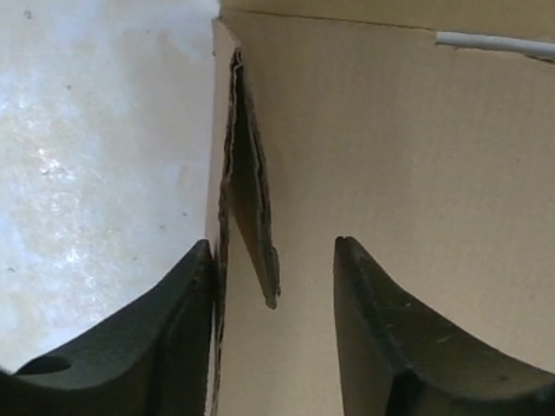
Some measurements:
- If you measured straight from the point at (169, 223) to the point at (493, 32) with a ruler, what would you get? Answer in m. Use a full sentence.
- As the crow flies, the point at (169, 223) to the point at (493, 32) is 0.110 m.
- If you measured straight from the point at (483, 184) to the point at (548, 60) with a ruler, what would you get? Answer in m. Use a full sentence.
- As the crow flies, the point at (483, 184) to the point at (548, 60) is 0.040 m.
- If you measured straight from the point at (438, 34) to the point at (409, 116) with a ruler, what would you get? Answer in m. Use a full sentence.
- As the crow flies, the point at (438, 34) to the point at (409, 116) is 0.024 m.
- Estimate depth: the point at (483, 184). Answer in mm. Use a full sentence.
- The camera sees the point at (483, 184) at a depth of 180 mm.
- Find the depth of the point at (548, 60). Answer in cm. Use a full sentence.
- The point at (548, 60) lies at roughly 16.7 cm from the camera.
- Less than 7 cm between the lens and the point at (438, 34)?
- No
